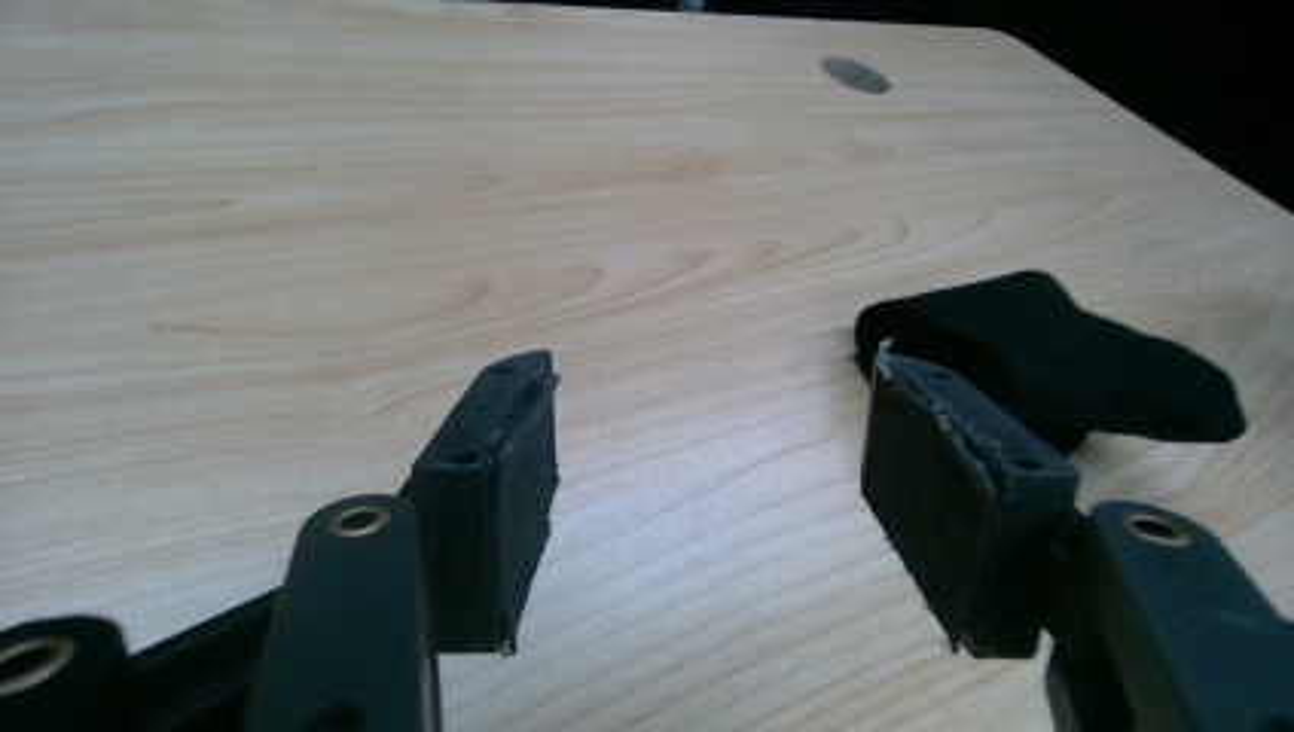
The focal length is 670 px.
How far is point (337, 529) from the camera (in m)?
0.064
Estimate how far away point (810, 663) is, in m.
0.169
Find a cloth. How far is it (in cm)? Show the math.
Location: (1054, 358)
Opposite edges: (891, 299), (1235, 435)
Span in the image = √((1235 − 891)² + (435 − 299)²) = 370 px
Real span ≈ 11.5 cm
Distance = focal length × real span ÷ span in the image = 670 × 11.5 ÷ 370 = 20.8 cm
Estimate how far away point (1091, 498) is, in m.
0.230
